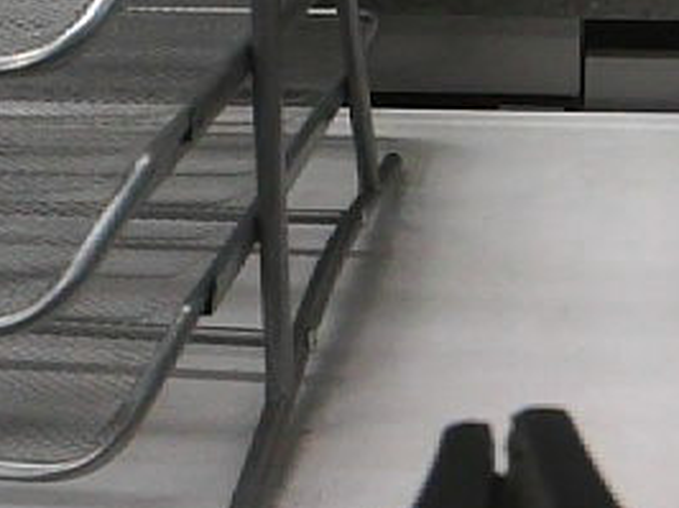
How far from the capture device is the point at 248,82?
0.42 meters

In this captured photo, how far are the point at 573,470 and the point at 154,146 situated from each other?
274 mm

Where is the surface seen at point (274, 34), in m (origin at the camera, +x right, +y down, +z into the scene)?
(-0.022, -0.073, 0.419)

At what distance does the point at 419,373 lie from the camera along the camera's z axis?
0.48 m

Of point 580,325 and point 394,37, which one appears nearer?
point 580,325

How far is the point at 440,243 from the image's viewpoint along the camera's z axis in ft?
1.88

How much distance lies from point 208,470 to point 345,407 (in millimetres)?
56

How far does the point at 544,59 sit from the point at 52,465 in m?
0.40

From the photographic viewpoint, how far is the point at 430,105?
71.7 centimetres

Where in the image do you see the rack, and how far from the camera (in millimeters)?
[279, 98], 426 millimeters

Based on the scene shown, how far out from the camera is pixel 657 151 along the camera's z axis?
0.64 m

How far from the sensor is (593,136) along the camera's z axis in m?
0.67

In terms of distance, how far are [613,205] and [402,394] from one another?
0.18m

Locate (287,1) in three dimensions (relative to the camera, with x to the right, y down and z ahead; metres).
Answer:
(-0.019, -0.091, 0.456)

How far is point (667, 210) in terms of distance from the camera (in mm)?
584

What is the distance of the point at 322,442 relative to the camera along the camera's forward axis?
0.45 metres

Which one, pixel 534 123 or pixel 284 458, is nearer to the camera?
pixel 284 458
